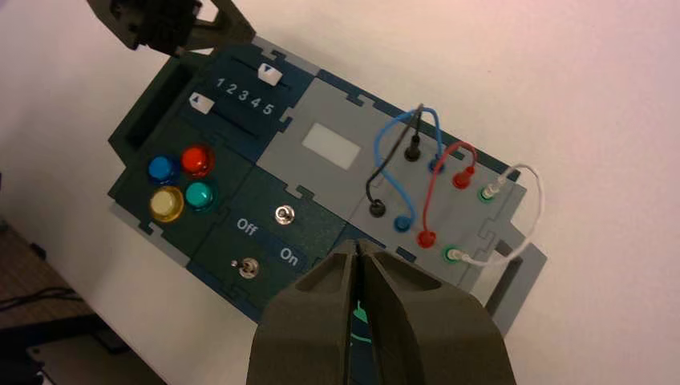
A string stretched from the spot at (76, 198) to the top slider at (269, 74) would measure 30.8 cm.
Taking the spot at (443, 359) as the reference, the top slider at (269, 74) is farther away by 24.0 cm.
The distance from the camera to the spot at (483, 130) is 37.6 cm.
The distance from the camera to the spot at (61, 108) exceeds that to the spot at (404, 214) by 17.6 cm.
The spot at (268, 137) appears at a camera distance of 31.0 cm.
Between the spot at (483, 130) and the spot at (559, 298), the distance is 18.6 cm.
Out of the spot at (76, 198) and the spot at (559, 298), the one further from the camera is the spot at (76, 198).
